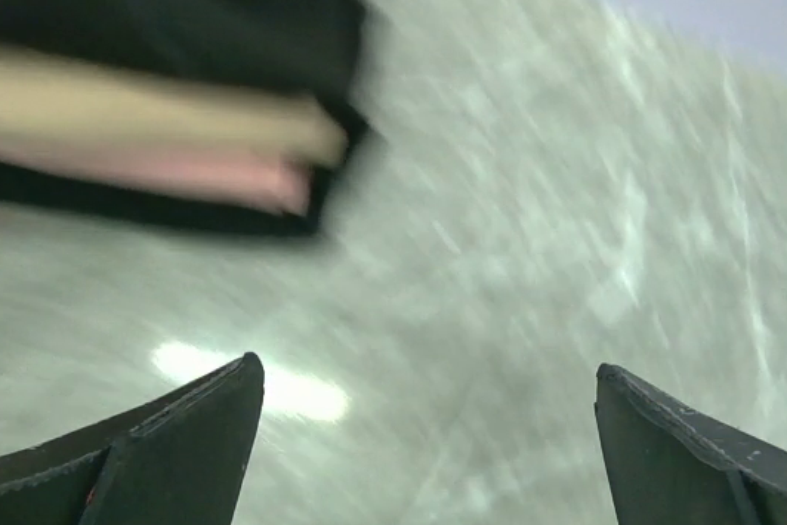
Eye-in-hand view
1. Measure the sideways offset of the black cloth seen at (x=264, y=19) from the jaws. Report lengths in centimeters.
10.0 to the left
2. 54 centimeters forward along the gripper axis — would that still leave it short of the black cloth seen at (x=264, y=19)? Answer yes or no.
No.
